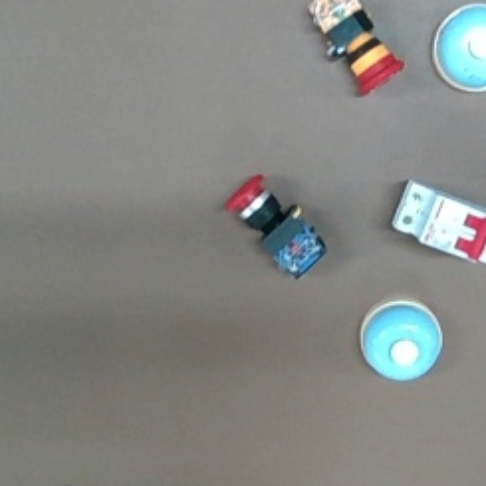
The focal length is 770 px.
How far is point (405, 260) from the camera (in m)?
0.604
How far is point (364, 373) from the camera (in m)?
0.617
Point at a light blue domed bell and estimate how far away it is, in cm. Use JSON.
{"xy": [475, 42], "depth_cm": 53.8}
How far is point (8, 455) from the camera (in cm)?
62.1
